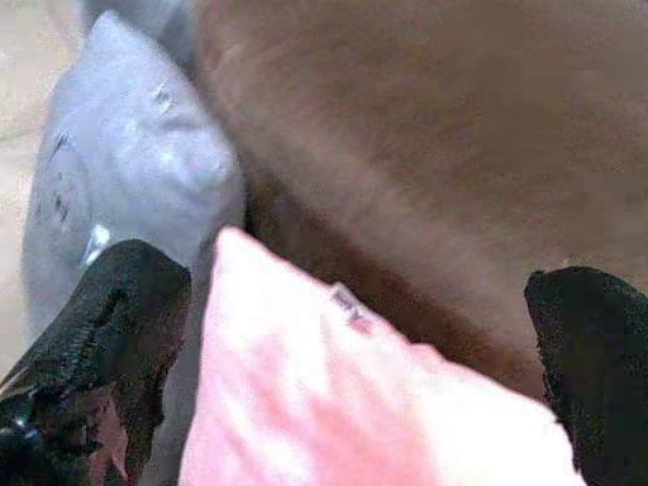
How big is the depth gap between the spot at pixel (71, 172) and the spot at pixel (401, 405)? In mm, please.
80 mm.

Tell me the distance from the viewpoint to the spot at pixel (93, 405). In mm, please.
62 mm.

What's the 3D distance the spot at pixel (227, 251) to the spot at pixel (444, 129)? In mm, please.
136 mm.

Say the depth of the spot at pixel (227, 251). In mm, please.
275 mm.

Find the real distance, not the image one, between the spot at pixel (401, 405) and the spot at pixel (71, 172). In mm, please.
228 mm.

Check whether the distance from the camera to the spot at pixel (444, 129) is below 500 mm.
Yes.

